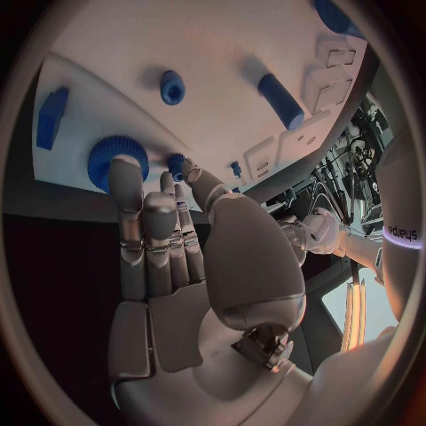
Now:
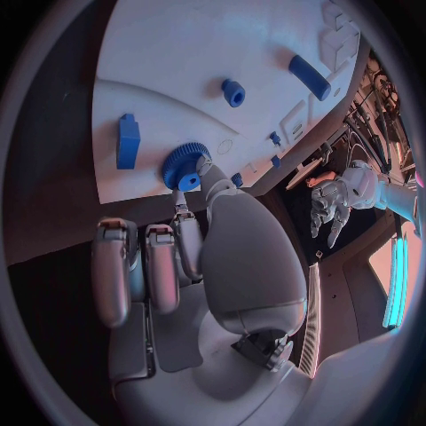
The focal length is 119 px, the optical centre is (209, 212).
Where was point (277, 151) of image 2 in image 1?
[238, 183]
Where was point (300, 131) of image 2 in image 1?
[265, 170]
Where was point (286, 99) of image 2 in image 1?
[253, 128]
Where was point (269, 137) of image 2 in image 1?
[230, 165]
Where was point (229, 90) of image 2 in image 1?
[164, 80]
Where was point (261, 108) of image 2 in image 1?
[218, 125]
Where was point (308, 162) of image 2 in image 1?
[271, 204]
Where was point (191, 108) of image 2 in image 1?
[129, 100]
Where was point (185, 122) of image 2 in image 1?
[123, 114]
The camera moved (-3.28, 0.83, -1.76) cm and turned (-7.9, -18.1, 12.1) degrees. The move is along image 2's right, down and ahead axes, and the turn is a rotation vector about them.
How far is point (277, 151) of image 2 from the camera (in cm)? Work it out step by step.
Same point in image 1: (238, 183)
Lens distortion: too large to triangulate
Estimated depth ≈ 24.1 cm
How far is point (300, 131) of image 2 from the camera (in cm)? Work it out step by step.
Same point in image 1: (265, 170)
Lens distortion: too large to triangulate
Estimated depth ≈ 19.0 cm
